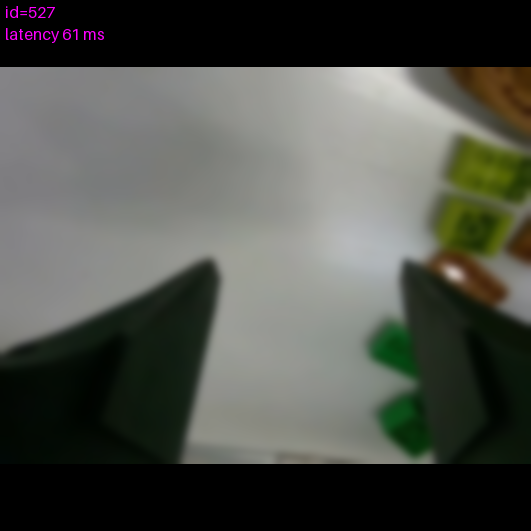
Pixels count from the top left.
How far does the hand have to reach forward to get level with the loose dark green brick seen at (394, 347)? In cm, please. Roughly 4.3cm ahead of the tips.
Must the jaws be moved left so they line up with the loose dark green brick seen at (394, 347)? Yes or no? No
